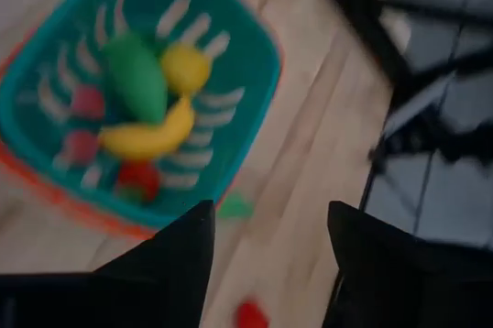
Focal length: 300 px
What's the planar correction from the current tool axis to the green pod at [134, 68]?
Go 10.5 cm to the left and 4.8 cm up.
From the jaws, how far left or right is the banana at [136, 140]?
Close to 10.5 cm to the left.
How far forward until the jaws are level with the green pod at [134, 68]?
I'd say 16.9 cm.
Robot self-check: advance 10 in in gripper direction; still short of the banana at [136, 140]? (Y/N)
N.
